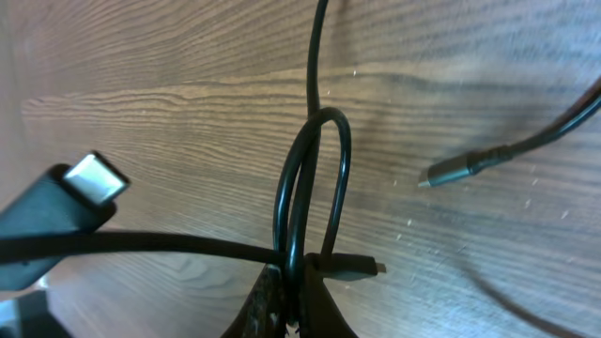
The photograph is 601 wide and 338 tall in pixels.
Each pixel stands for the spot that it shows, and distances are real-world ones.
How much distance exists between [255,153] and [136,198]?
19.5cm

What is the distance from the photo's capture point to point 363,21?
0.167 meters

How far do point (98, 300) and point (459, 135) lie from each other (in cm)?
53.4

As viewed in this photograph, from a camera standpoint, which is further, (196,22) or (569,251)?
(196,22)

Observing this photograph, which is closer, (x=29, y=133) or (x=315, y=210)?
(x=315, y=210)

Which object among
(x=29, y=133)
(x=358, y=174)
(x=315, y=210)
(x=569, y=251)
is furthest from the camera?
(x=29, y=133)

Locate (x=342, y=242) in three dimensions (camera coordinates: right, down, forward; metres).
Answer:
(0.028, 0.048, 0.193)

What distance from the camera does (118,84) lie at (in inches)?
13.09

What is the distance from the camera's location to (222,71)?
235 mm

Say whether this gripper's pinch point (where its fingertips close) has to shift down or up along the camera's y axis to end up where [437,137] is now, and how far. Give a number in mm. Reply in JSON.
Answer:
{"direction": "up", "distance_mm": 50}

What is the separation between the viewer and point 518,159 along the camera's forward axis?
0.134 meters

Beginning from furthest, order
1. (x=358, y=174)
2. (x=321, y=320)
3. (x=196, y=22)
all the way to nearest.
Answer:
(x=196, y=22), (x=358, y=174), (x=321, y=320)

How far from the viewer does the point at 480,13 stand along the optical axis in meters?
0.135

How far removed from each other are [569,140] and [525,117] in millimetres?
18

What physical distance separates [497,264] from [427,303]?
43mm

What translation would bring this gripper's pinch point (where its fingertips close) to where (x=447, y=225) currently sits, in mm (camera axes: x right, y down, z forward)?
(77, -5, 60)

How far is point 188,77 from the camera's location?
0.854 feet

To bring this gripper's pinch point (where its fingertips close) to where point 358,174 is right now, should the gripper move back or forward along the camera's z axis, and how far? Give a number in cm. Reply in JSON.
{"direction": "forward", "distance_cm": 8.5}

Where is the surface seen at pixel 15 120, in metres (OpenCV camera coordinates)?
(-0.529, -0.087, 0.566)

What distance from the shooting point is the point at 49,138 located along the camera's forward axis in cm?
48.7

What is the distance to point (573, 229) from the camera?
0.127m

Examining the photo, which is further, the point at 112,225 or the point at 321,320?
the point at 112,225

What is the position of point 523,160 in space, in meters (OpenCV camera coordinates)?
(0.100, -0.003, 0.133)

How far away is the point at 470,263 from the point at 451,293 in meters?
0.020

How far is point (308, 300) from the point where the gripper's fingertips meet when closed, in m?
0.026

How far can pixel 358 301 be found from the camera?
19.2cm

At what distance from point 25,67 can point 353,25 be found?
0.601 m
